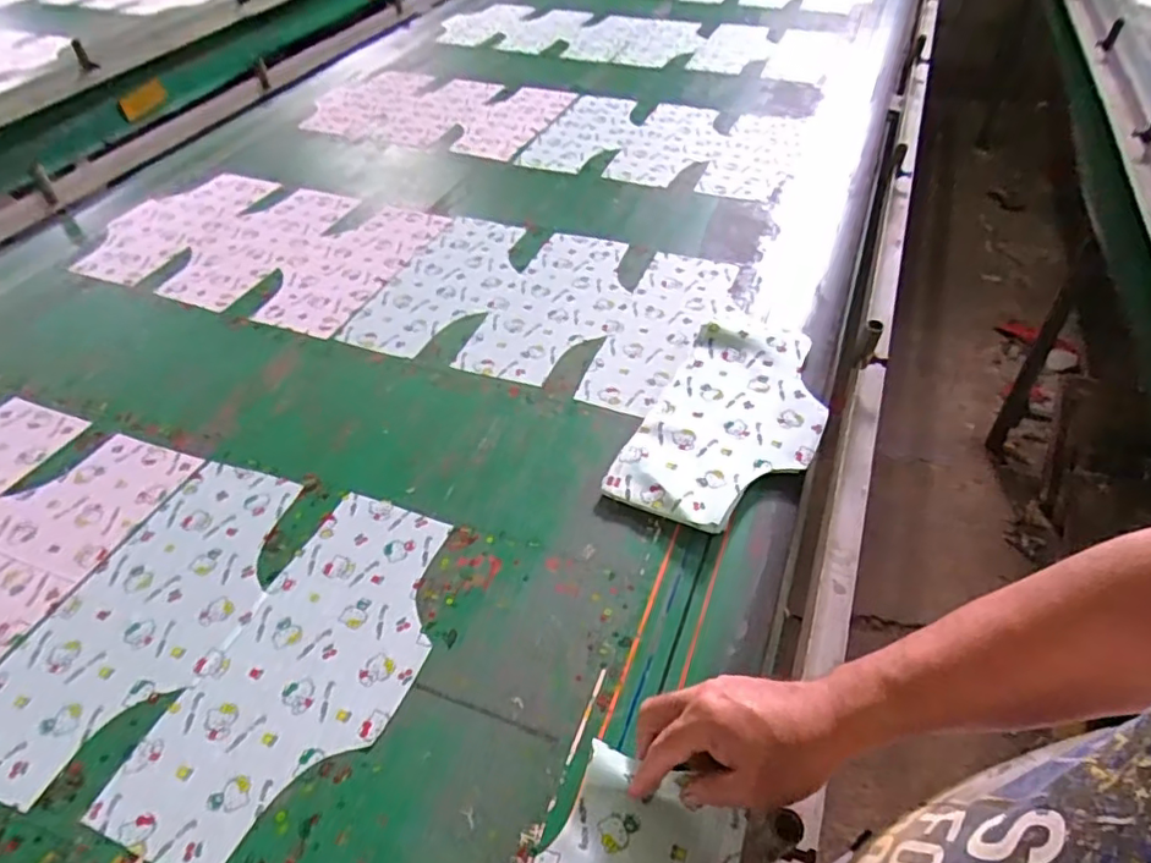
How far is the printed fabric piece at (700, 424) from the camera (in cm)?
74.1
